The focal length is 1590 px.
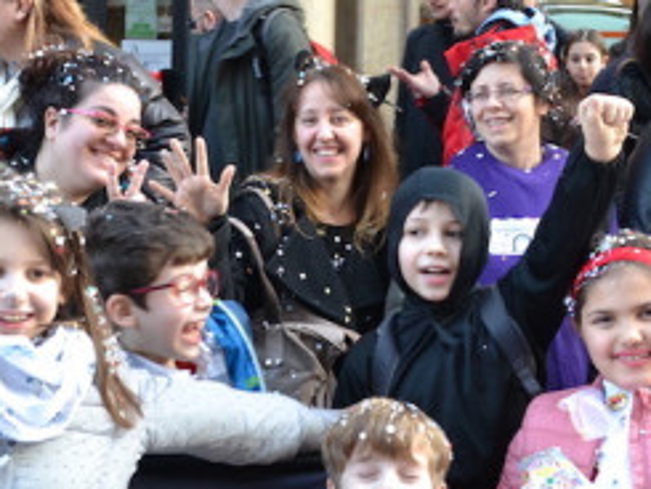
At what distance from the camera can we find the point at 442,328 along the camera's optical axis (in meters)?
3.54

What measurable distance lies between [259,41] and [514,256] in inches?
68.7

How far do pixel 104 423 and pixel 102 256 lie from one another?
50 centimetres

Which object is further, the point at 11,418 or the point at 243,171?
the point at 243,171

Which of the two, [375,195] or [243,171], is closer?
[375,195]

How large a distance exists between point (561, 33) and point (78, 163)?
4.08 meters

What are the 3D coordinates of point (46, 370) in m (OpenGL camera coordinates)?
(-0.52, -0.23, -2.95)

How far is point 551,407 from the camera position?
3.30 metres

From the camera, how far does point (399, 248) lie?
11.8 feet

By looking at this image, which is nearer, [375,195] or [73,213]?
[73,213]

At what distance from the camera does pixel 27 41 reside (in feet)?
16.4

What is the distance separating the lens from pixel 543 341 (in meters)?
3.59

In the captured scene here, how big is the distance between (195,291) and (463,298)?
61 cm

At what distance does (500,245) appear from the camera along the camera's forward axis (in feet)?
13.7

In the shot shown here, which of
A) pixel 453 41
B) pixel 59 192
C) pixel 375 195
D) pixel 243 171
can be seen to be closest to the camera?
pixel 59 192

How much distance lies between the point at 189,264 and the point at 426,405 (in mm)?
599

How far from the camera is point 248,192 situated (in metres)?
4.06

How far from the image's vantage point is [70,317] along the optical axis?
314 cm

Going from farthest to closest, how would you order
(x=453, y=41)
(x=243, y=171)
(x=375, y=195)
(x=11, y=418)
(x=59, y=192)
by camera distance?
1. (x=453, y=41)
2. (x=243, y=171)
3. (x=375, y=195)
4. (x=59, y=192)
5. (x=11, y=418)

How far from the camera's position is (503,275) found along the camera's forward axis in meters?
4.04

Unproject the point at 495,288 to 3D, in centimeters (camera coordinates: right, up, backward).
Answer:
(39, -10, -362)

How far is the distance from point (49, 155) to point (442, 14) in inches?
136

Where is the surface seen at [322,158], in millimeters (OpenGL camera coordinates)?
(-7, 225, -4138)
